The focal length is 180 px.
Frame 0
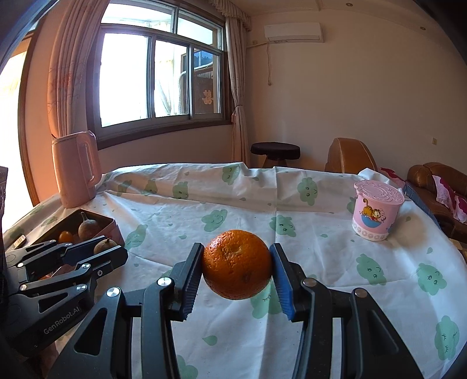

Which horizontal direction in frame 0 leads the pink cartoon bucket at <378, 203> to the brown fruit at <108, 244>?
left
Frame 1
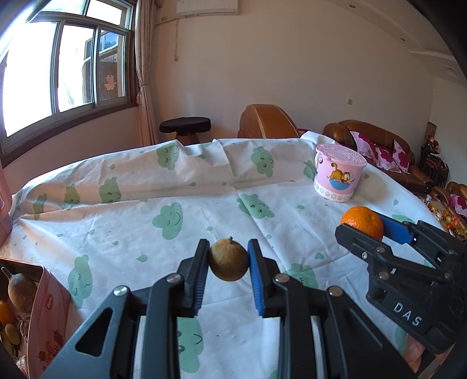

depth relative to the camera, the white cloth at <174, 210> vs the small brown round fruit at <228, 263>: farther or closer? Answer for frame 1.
farther
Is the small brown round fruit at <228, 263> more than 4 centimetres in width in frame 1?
no
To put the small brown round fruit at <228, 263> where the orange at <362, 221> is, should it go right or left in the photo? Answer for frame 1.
right
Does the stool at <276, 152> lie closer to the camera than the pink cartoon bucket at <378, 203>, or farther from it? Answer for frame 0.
farther
